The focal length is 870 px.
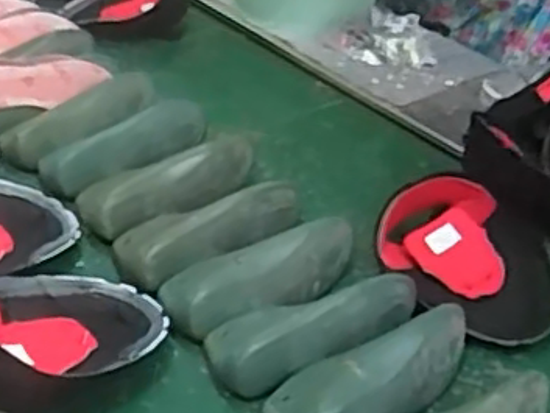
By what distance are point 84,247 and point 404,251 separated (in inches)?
15.27

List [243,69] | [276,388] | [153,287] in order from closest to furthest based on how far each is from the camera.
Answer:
[276,388] < [153,287] < [243,69]

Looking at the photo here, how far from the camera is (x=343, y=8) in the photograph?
4.849 ft

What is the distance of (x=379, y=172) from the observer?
49.22 inches

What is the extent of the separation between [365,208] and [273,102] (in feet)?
1.047

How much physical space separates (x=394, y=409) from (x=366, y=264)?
283mm

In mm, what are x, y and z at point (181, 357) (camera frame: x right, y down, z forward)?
(-101, 164, 931)

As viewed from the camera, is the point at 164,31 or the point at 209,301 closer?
the point at 209,301

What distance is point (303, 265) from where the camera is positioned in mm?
969

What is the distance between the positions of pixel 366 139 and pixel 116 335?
0.556 meters

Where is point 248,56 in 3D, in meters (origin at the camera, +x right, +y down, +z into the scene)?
(-0.046, -0.253, 1.486)

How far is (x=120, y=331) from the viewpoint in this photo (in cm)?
94.4

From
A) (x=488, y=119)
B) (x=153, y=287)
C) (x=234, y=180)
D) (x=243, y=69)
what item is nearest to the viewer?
(x=153, y=287)

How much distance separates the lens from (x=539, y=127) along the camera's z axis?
47.71 inches

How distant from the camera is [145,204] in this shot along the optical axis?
3.493 feet

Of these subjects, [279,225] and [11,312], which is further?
[279,225]

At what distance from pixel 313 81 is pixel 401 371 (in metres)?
0.689

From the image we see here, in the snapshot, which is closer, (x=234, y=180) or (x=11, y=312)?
(x=11, y=312)

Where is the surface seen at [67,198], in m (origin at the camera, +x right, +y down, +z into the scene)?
(-0.265, -0.010, 1.091)

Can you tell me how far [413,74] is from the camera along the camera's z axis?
1431 millimetres

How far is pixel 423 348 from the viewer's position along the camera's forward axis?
874 mm

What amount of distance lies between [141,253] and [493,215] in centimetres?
42.2

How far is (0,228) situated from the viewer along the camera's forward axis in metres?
1.002
